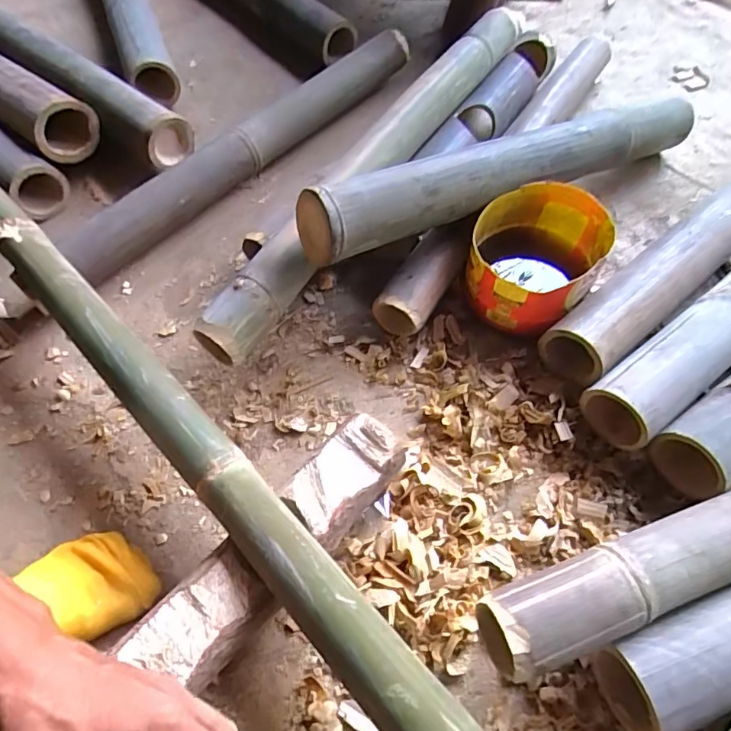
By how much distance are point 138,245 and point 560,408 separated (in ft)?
1.740

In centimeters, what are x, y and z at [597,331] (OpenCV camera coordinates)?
(22.7, -3.3, 50.7)

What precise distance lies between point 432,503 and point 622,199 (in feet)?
1.601

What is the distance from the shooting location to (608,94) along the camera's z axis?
0.762 m

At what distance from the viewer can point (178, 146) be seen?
70.9 cm

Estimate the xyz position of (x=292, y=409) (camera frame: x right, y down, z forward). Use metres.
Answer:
(-0.078, 0.047, 0.556)

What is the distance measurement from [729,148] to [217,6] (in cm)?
91.0

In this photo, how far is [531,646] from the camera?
35.7cm

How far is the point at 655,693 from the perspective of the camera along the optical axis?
1.178 ft

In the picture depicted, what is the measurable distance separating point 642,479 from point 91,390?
58.0 centimetres

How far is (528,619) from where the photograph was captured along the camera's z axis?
362 mm

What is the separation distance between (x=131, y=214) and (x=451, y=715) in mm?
610

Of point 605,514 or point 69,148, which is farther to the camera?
point 69,148

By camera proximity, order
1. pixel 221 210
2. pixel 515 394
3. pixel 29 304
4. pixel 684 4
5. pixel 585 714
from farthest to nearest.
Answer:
1. pixel 684 4
2. pixel 221 210
3. pixel 29 304
4. pixel 515 394
5. pixel 585 714

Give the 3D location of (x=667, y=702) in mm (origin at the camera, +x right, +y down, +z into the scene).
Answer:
(208, 232, 357)

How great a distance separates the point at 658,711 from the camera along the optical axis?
0.357 meters

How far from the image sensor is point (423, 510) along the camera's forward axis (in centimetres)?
48.9

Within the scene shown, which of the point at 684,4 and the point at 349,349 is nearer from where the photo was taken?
the point at 349,349

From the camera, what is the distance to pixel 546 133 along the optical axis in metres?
0.568

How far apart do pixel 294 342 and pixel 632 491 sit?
15.12 inches

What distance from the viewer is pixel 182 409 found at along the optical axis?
0.452 m

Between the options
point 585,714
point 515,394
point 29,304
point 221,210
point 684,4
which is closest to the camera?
point 585,714

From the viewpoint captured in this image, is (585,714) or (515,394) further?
(515,394)
